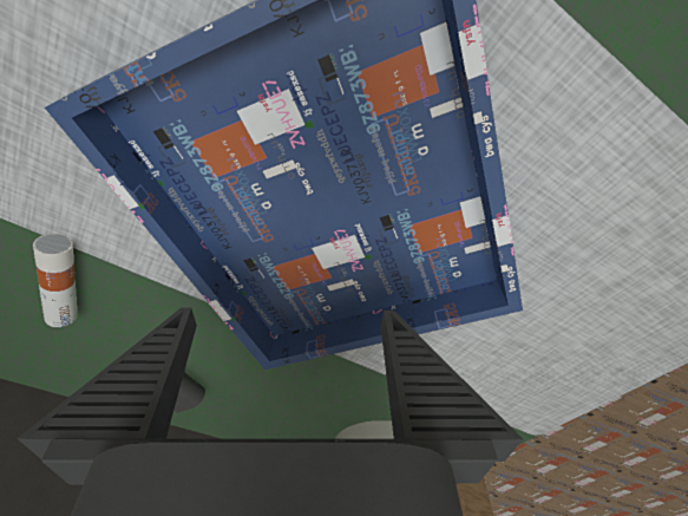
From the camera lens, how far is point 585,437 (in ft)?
7.296

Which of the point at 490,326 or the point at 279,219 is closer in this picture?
the point at 279,219

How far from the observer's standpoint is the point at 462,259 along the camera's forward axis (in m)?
0.231

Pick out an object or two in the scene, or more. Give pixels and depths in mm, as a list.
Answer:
- battery (56, 279): 222 mm
- tray (318, 159): 191 mm

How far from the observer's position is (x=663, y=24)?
0.159 metres

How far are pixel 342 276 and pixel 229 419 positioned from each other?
0.208 m

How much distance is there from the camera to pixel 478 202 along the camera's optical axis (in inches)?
8.14

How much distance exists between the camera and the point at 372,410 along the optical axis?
1.135 ft

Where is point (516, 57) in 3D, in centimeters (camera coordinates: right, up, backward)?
(7.2, 8.4, -16.5)

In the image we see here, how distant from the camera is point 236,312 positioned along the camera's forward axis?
0.777ft

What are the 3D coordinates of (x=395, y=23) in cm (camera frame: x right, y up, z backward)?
(2.0, 9.3, -15.4)

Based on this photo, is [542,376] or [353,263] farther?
[542,376]

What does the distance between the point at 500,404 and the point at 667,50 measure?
0.270 metres

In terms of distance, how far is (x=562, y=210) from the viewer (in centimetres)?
21.4

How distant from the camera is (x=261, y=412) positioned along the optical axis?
1.148ft

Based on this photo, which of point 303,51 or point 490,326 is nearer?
point 303,51

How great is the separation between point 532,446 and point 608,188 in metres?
2.551

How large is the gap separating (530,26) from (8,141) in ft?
0.803
